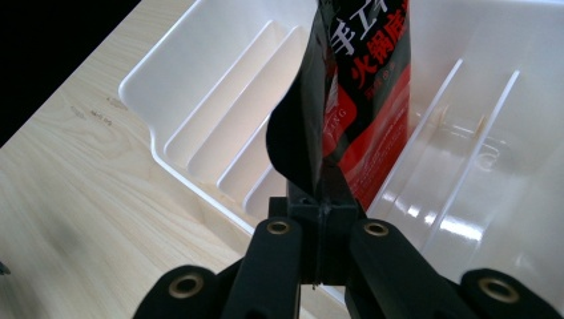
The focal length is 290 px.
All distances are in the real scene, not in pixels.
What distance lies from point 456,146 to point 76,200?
0.341 metres

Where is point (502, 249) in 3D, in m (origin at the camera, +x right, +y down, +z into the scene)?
(0.121, 0.049, 0.157)

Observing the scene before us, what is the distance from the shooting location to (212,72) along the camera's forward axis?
225 mm

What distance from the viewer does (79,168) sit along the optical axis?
1.022ft

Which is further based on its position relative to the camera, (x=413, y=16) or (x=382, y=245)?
(x=413, y=16)

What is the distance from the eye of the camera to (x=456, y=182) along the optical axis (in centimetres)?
17.4

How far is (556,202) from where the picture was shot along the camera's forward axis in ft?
0.517

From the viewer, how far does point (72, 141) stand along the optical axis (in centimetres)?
33.8

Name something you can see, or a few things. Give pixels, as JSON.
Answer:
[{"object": "packet", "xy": [359, 100]}]

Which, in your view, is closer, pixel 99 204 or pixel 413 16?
pixel 413 16

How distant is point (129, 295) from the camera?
0.220 metres

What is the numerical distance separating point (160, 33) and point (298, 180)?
389 millimetres

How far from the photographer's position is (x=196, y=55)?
212 millimetres

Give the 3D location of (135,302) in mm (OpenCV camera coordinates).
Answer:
(-110, 108, 216)

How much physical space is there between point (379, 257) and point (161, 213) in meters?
0.224

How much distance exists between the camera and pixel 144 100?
0.644 feet

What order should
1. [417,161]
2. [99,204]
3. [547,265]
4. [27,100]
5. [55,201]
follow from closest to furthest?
[547,265] < [417,161] < [99,204] < [55,201] < [27,100]
